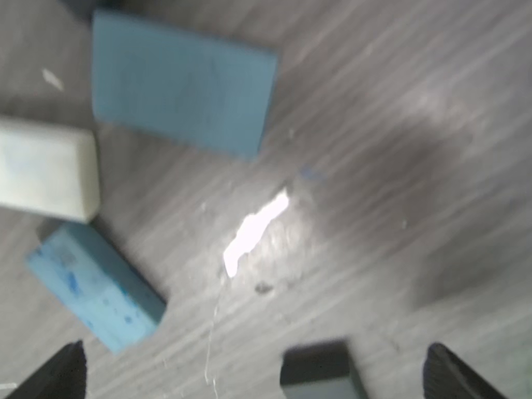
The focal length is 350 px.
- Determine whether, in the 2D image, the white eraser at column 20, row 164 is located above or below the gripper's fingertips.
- above
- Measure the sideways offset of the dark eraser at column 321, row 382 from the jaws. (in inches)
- right by 0.8 inches
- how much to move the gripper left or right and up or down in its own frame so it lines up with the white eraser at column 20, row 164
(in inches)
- left by 2.8 inches / up by 1.6 inches
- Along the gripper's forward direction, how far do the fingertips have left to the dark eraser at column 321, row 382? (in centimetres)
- 1.1 centimetres
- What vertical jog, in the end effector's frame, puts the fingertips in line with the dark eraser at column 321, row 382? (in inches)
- down by 1.0 inches
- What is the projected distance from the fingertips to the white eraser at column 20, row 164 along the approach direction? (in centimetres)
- 2.9 centimetres
